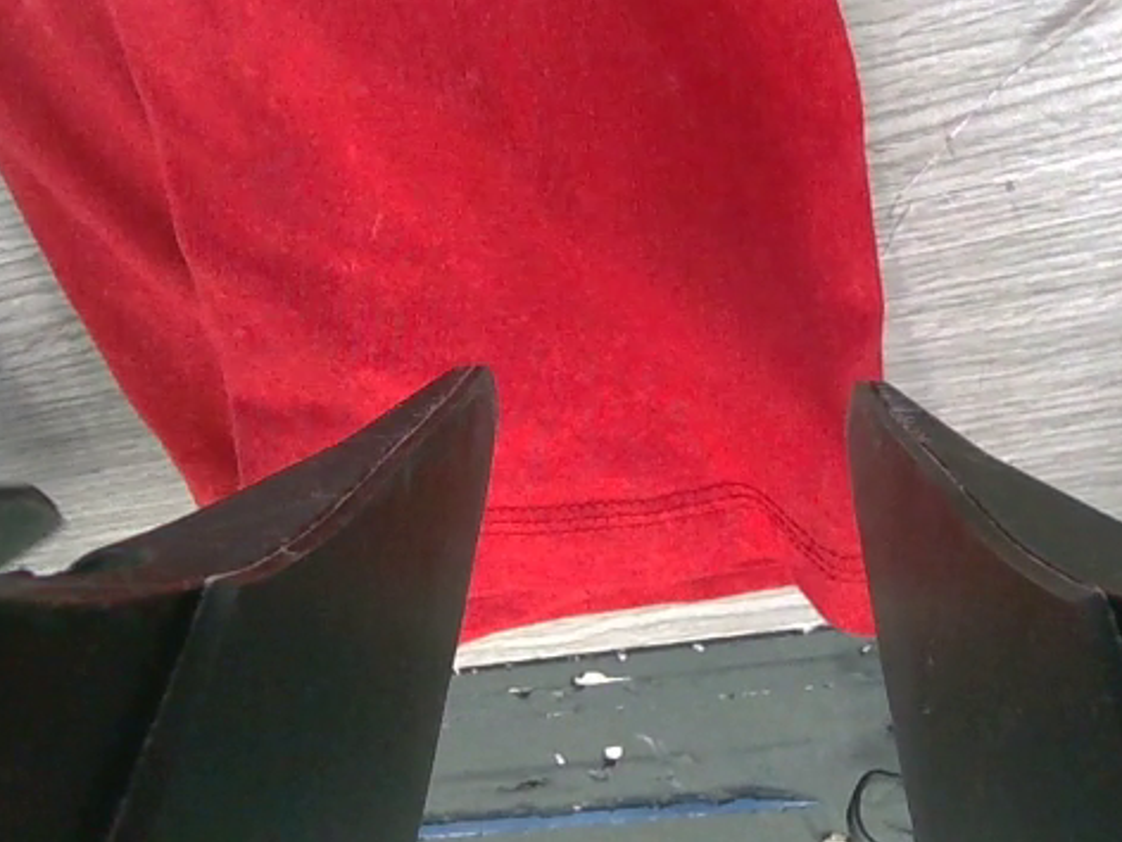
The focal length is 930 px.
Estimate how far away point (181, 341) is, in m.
0.228
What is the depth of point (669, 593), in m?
0.245
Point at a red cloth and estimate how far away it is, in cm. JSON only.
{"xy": [381, 55], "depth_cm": 19.5}
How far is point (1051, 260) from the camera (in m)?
0.210
